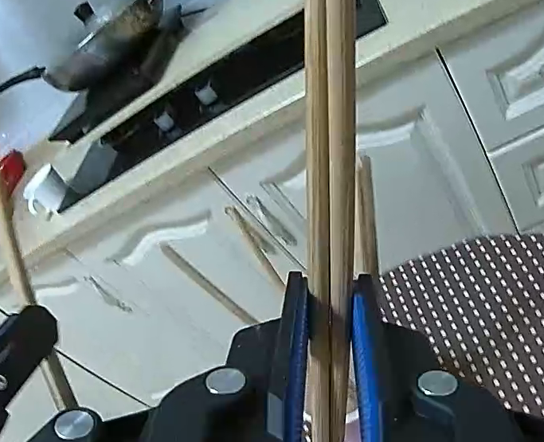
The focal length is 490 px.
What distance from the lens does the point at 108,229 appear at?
2.988ft

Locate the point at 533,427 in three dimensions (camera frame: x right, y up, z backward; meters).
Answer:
(0.042, -0.036, -0.068)

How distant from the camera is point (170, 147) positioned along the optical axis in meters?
0.840

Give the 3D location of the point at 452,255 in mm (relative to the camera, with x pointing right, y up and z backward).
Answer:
(178, -37, -465)

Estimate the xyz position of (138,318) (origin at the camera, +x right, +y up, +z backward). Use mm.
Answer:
(-315, -234, -1118)

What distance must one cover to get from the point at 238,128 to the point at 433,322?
433 mm

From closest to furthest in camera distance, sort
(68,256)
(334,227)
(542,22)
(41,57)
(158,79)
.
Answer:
(334,227) < (542,22) < (158,79) < (68,256) < (41,57)

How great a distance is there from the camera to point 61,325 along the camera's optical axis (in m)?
1.172

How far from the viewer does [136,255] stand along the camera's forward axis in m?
0.958

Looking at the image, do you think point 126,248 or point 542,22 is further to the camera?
point 126,248

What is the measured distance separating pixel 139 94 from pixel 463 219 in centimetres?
63.7

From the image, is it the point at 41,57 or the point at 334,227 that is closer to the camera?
the point at 334,227

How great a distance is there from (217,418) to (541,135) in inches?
31.42

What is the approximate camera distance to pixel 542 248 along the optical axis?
40.4cm

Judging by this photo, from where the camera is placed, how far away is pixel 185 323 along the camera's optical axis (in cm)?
112.0

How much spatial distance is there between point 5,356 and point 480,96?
701 mm

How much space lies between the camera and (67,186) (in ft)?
3.442

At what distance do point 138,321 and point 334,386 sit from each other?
1078 mm

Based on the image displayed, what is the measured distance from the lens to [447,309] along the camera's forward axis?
0.431 m

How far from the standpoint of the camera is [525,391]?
335 mm

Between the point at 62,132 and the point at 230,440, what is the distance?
38.41 inches

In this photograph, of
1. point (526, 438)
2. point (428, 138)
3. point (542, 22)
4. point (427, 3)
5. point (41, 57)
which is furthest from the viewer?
point (41, 57)

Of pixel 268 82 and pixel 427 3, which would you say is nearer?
pixel 427 3
